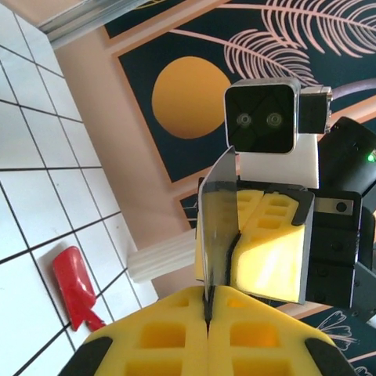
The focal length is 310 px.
Side offset from my fingertips to the card at <218, 227> (mm)? No need to be exact. -> right by 3 millimetres
Need depth of the card at <218, 227> from the camera. Measure in mm. No need to be exact. -> 98 millimetres
Find how much the card at <218, 227> is above or below the end effector axis, per the wrist camera. Measure in mm. No need to be exact. -> up by 18 millimetres
